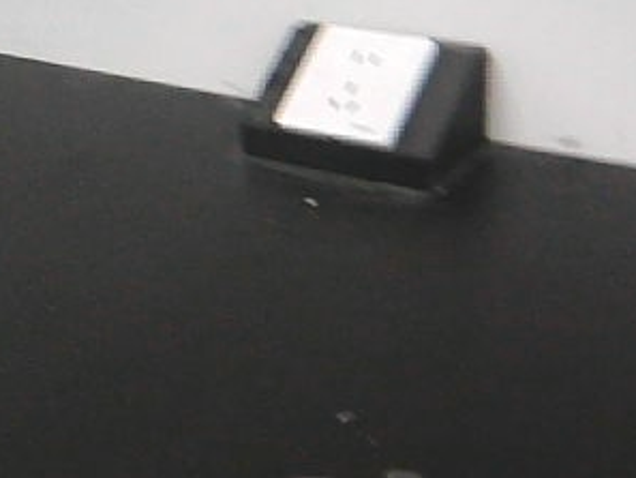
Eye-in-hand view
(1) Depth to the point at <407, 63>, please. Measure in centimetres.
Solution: 69.8
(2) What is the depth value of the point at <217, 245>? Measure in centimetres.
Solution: 63.1
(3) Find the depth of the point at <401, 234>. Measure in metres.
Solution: 0.625
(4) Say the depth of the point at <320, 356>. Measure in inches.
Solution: 20.8
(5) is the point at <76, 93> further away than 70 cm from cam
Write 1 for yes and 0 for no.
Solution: 1
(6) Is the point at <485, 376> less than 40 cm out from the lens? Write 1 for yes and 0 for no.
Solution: 0
